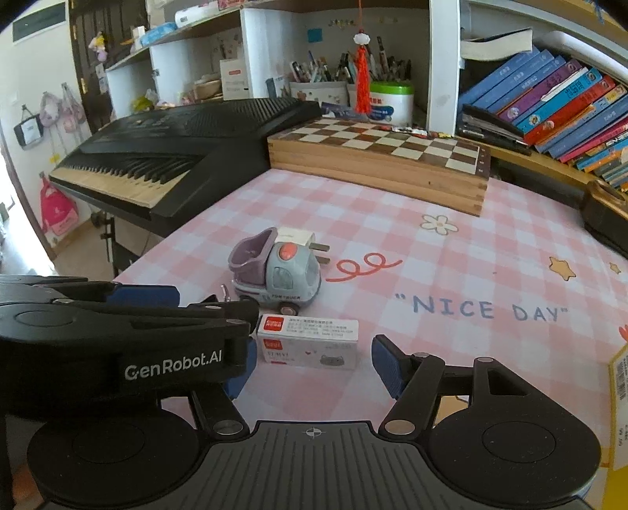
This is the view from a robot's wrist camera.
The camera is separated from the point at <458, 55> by 28.9 centimeters.
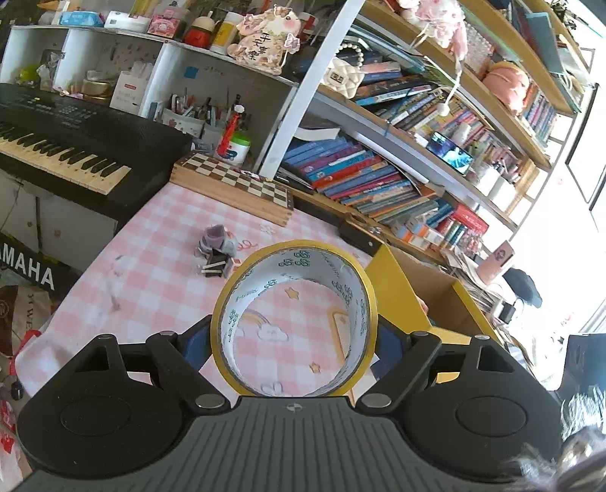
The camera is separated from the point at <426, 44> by 55.5 centimeters.
